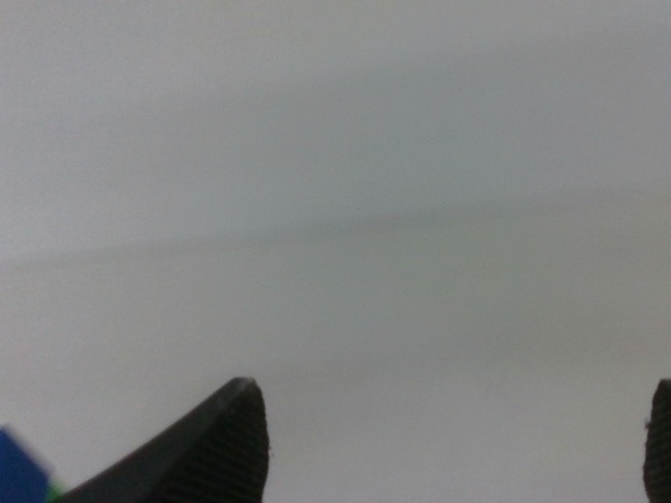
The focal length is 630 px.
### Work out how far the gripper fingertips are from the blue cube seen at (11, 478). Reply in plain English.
Measured at the fingertips, my distance to the blue cube seen at (11, 478) is 34.6 cm.

